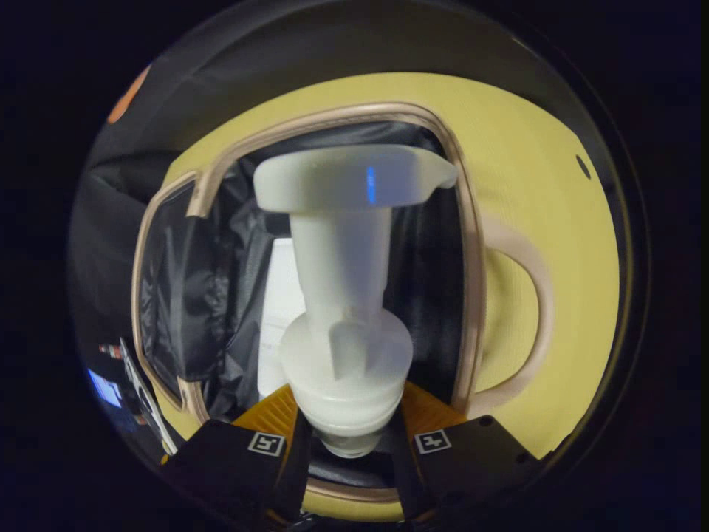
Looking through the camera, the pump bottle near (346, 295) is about 6 cm away.
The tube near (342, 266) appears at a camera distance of 6 cm.
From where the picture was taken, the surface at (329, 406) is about 7 cm away.
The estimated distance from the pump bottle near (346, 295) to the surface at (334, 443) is 10 cm.
